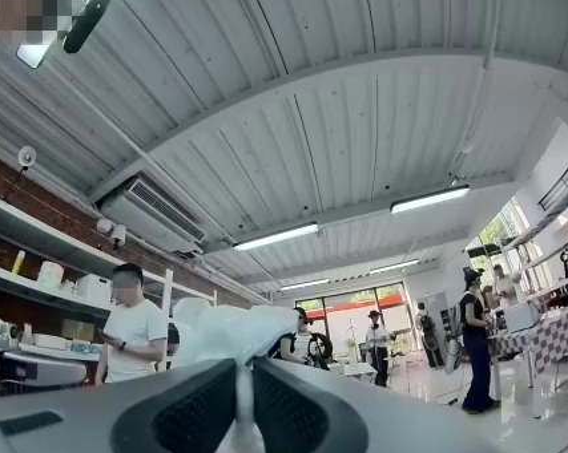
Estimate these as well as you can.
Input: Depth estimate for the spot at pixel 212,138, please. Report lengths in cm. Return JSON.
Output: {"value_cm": 182.8}
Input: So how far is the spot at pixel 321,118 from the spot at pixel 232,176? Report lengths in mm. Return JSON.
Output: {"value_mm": 1116}
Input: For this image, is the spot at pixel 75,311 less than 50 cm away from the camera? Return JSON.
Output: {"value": false}
